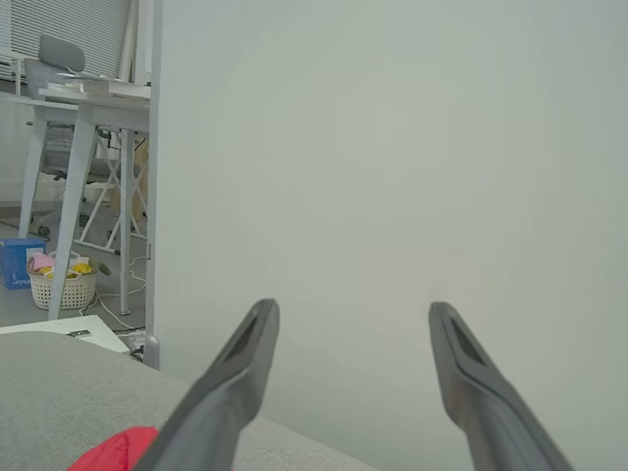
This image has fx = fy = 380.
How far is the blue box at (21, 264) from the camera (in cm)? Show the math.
Actual size ≈ 20.8 cm
Opposite edges: (21, 238), (21, 288)
Apparent size = 288 − 238 = 50 px
Distance from the camera = focal length × actual size ÷ apparent size = 380 × 20.8 ÷ 50 = 158.1 cm
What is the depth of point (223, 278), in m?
0.727
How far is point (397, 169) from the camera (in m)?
0.540
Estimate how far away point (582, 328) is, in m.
0.461
